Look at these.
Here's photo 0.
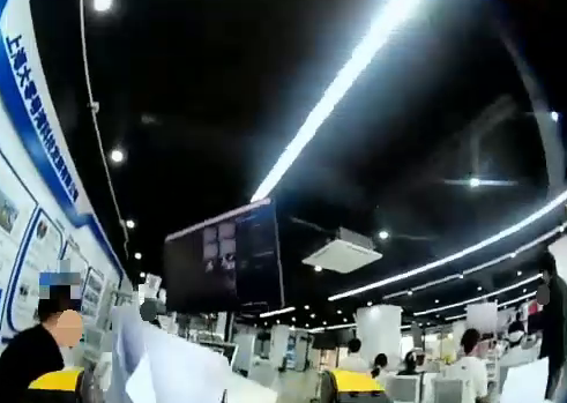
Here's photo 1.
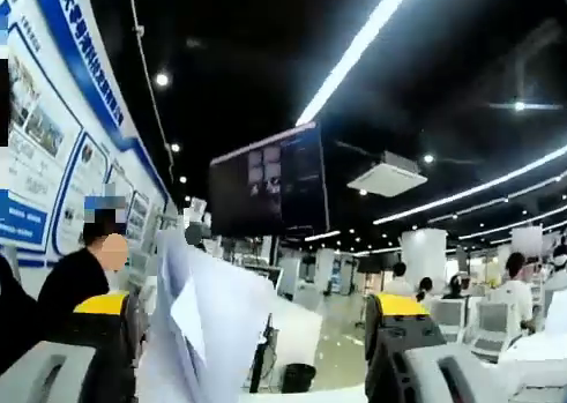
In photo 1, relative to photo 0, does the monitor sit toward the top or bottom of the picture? top
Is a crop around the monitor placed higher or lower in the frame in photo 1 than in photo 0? higher
